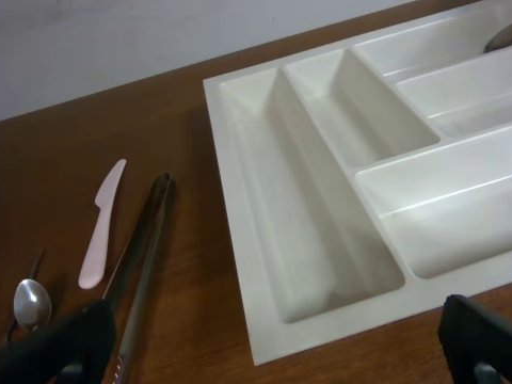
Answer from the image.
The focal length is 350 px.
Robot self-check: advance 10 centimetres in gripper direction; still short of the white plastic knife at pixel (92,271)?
yes
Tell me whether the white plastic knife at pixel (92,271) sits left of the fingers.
yes
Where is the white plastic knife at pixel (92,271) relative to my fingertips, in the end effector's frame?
left by 15.9 centimetres, down by 11.6 centimetres and forward by 16.2 centimetres
